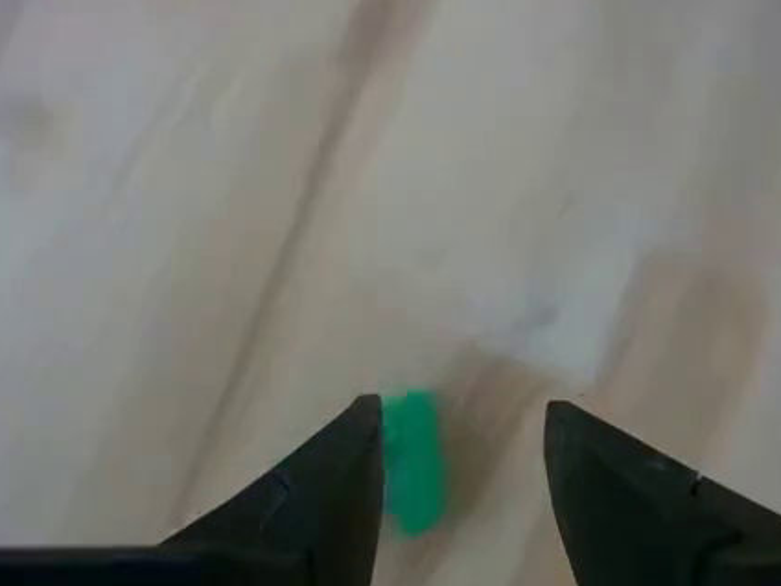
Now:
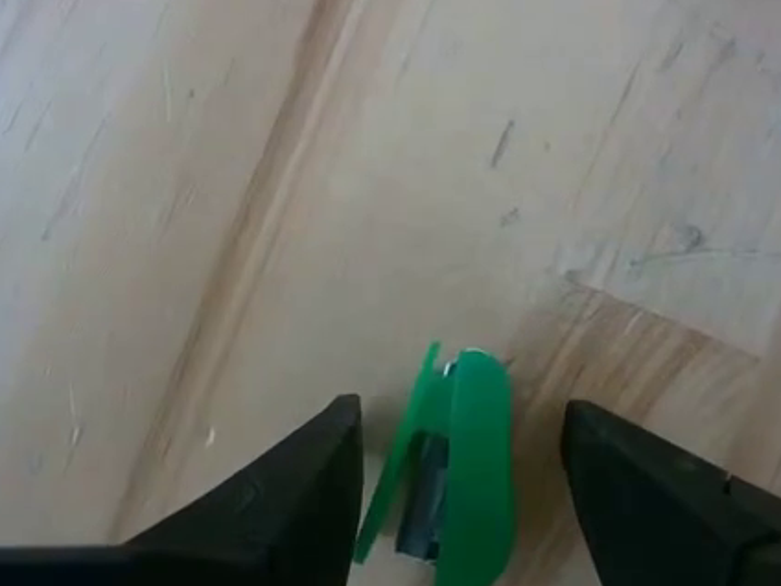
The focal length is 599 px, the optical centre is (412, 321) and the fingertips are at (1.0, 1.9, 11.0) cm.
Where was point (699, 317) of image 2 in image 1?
[552, 365]
